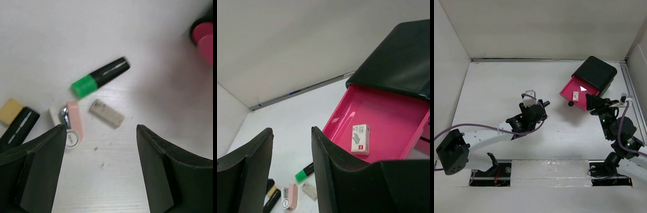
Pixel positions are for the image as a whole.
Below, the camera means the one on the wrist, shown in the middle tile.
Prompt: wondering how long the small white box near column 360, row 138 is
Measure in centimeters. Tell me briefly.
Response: Estimated 5.6 centimeters.

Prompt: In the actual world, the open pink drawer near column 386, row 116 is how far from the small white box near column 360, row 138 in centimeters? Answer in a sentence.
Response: They're about 6.4 centimeters apart.

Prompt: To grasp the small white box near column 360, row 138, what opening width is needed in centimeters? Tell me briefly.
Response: Around 3.2 centimeters, I'd say.

